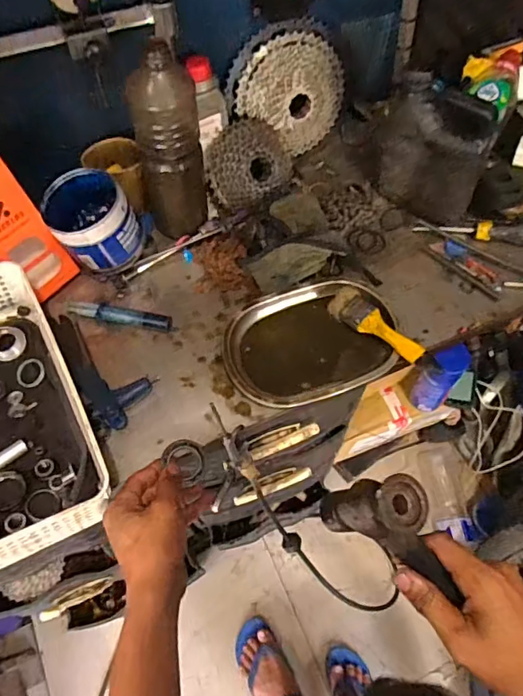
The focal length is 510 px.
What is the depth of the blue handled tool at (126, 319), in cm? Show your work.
Opposite edges: (68, 305), (173, 326)
Physical span across the line of sight ≈ 14.0 cm
Apparent span = sqrt((173 - 68)^2 + (326 - 305)^2) = 107 px
Depth = focal length * physical span / apparent span = 510 * 14.0 / 107 = 66.7 cm
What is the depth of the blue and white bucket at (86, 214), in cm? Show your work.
Opposite edges: (65, 173), (121, 269)
Physical span across the line of sight ≈ 14.3 cm
Apparent span = sqrt((121 - 65)^2 + (269 - 173)^2) = 111 px
Depth = focal length * physical span / apparent span = 510 * 14.3 / 111 = 65.7 cm
